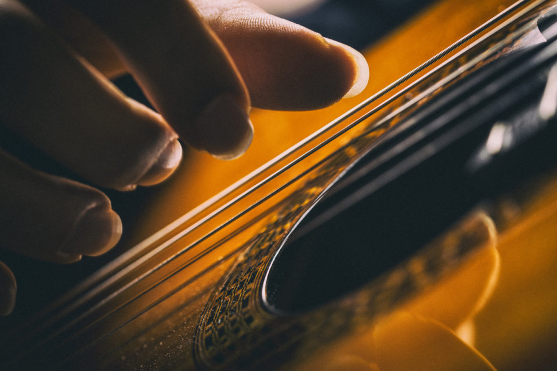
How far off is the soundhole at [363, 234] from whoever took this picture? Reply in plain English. From the lens, the soundhole at [363, 234] is about 11.2 centimeters away.
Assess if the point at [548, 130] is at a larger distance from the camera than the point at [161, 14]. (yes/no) yes
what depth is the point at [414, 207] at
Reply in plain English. Measured from the camera, the point at [414, 207] is 11.4 centimeters away.
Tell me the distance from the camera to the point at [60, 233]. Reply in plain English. The camera is separated from the point at [60, 233] by 9.1 centimeters.
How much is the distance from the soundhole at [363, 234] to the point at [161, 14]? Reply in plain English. From the soundhole at [363, 234] to the point at [161, 14] it is 7.1 centimeters.
